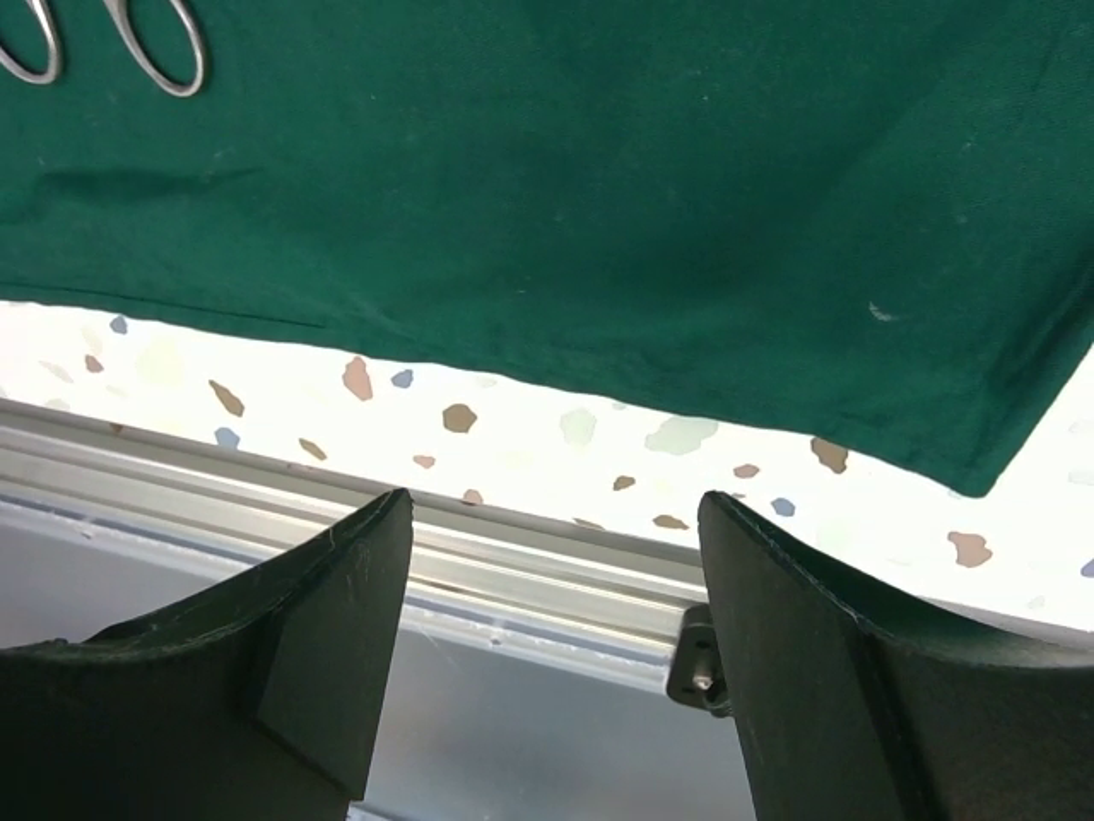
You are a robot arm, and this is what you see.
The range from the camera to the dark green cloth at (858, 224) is 16.0 cm.
